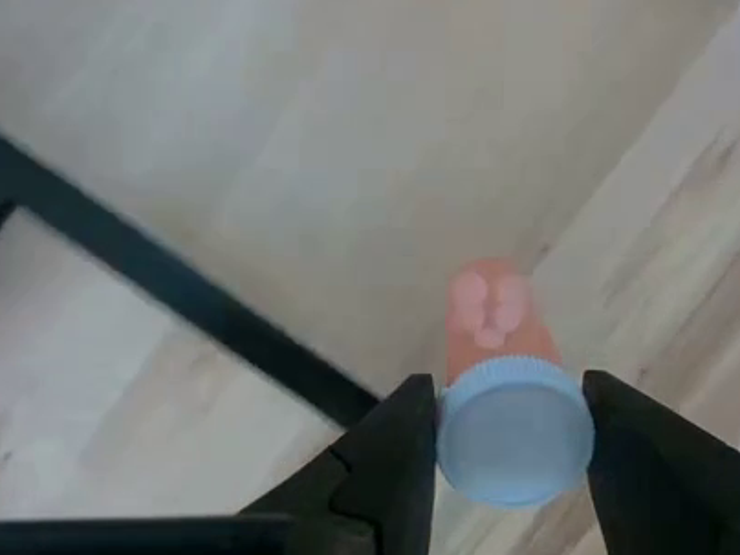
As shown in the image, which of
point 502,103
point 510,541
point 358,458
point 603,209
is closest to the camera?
point 358,458

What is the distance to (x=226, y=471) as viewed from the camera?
0.34 metres

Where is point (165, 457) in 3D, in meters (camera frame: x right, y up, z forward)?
(-0.110, -0.098, 0.337)

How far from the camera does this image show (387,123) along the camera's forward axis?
17.0 cm

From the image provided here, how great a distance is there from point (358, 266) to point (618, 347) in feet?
0.69

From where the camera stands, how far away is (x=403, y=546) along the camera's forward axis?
74 millimetres

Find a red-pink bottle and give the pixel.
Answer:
[502,385]

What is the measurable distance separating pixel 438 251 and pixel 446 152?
2.8cm

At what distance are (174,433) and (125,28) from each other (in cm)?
22.8

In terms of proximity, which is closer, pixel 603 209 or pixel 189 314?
pixel 189 314

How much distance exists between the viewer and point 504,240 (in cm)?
17.2

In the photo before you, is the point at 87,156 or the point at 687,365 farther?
the point at 687,365

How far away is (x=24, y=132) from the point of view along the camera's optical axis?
174 mm

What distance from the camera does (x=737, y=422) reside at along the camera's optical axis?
323 millimetres

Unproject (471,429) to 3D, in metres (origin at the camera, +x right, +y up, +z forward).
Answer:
(0.016, -0.024, 0.091)

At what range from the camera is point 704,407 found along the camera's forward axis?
32.3 cm

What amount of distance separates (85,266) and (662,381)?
1.054 ft

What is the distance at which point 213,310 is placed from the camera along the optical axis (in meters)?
0.14
